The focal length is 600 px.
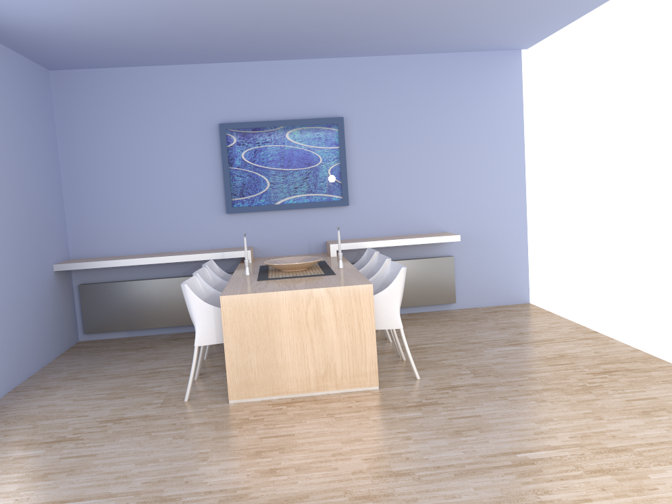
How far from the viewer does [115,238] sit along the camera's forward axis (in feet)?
19.9

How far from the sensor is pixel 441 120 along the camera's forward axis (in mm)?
6261

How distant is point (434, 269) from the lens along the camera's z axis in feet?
20.7

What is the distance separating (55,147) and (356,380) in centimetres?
391

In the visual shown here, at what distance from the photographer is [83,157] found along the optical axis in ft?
19.6

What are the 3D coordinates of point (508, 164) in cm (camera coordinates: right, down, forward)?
(183, -93, 637)

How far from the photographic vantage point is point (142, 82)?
595 centimetres

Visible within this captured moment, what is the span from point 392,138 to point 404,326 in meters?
1.95

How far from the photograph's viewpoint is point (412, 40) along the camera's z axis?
18.4 feet

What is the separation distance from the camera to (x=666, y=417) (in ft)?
10.7

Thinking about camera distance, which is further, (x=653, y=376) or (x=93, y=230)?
(x=93, y=230)

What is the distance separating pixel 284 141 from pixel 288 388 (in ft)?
9.54

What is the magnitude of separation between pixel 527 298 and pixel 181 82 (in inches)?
169

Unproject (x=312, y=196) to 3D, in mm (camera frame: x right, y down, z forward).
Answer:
(-242, -564, 6137)

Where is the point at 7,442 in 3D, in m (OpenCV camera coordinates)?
(-1.93, 1.12, 3.54)

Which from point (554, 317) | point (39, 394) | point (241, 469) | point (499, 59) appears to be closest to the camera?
point (241, 469)

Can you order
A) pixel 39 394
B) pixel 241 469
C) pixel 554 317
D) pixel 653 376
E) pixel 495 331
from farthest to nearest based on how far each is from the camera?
pixel 554 317
pixel 495 331
pixel 39 394
pixel 653 376
pixel 241 469

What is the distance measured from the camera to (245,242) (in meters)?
4.82

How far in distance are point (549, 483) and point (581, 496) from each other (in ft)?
0.51

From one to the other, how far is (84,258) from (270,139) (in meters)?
2.23

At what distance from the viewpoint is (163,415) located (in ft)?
12.5

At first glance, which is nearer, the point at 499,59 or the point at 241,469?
the point at 241,469

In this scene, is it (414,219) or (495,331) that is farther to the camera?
(414,219)
